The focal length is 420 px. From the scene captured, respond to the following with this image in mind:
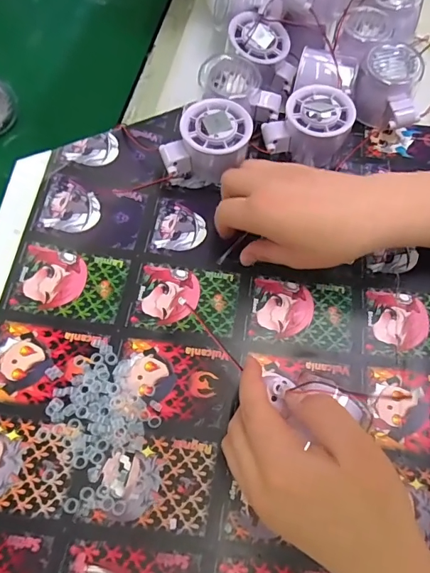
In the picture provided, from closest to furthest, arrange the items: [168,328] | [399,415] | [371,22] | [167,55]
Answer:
[399,415] → [168,328] → [371,22] → [167,55]

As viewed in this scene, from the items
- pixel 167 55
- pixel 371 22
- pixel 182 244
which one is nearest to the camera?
pixel 182 244

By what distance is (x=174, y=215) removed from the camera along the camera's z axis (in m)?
0.377

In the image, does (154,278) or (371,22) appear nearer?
(154,278)

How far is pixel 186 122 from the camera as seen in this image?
0.354 meters

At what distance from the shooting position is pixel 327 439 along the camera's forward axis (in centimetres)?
22.0

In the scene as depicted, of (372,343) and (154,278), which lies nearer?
(372,343)

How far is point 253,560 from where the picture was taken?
0.259 metres

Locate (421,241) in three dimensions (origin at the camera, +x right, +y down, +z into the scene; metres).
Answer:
(0.150, -0.033, 0.291)

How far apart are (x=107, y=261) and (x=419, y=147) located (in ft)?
1.038

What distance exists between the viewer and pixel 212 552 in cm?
26.2

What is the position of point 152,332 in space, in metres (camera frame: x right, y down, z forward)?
(-0.047, 0.036, 0.330)

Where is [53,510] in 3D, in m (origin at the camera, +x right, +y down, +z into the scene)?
(-0.101, 0.143, 0.277)

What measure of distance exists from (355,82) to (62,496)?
41.6cm

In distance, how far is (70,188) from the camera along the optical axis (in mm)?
374

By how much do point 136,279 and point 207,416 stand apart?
0.125 meters

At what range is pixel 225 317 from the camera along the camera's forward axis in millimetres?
332

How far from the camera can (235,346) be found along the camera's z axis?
0.321 meters

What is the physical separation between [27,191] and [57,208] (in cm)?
2.7

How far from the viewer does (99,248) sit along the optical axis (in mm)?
360

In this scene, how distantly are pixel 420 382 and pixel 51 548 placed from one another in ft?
0.888

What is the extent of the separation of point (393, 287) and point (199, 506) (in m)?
0.221

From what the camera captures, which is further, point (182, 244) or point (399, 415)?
point (182, 244)
